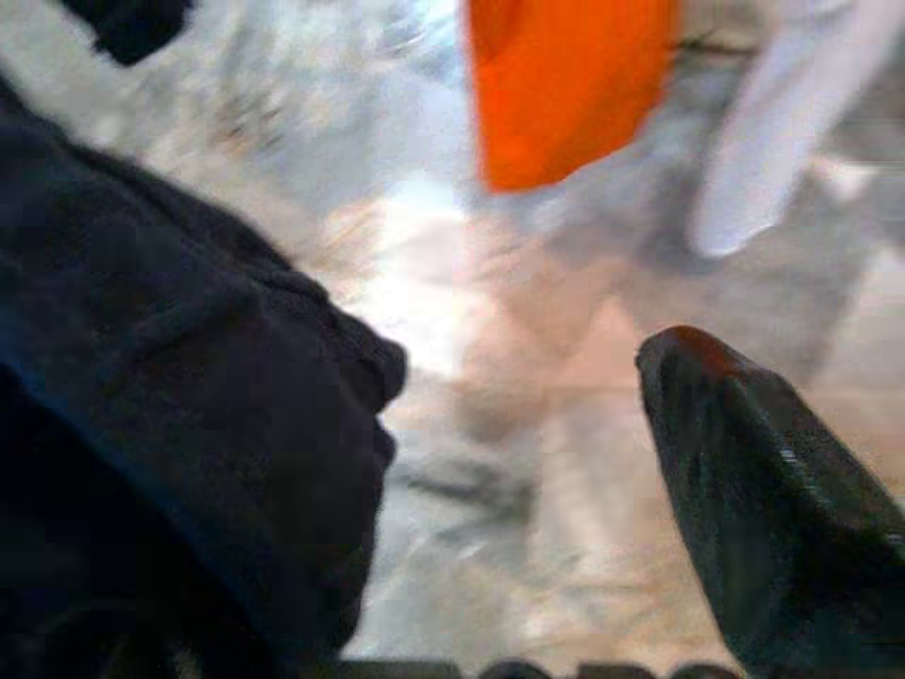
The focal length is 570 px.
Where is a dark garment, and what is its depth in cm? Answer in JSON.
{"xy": [818, 623], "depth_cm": 6.1}
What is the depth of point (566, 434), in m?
0.776
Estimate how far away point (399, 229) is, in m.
0.931
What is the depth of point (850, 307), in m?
0.869
